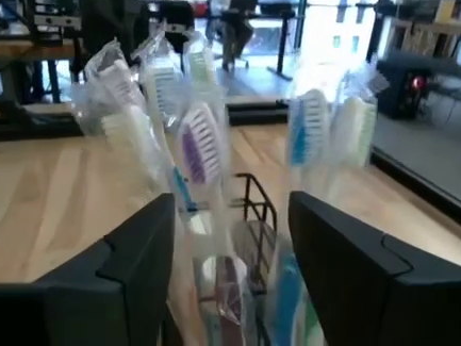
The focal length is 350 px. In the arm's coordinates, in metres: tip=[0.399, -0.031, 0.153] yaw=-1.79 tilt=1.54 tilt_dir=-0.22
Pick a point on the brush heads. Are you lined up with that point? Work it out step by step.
Brush heads: at (202, 145)
Spot straight below the gripper: below the image
Offset right in the image ≈ -0.012 m
Offset up in the image ≈ 0.026 m
Image right, in the arm's axes = (cos(yaw), sin(yaw)) = (cos(-1.79), sin(-1.79)) = (-0.217, -0.976)
Image up, in the arm's axes = (-sin(yaw), cos(yaw)) = (0.976, -0.217)
Move = offset right * image right + offset up * image up = -0.012 * (-0.217, -0.976) + 0.026 * (0.976, -0.217) = (0.028, 0.006) m
Target = tip + move = (0.399, -0.031) + (0.028, 0.006) = (0.427, -0.025) m
Distance to move = sqrt(0.028^2 + 0.006^2) = 0.029 m
Lined up (within 0.02 m)? 0.029 >= 0.02, so no
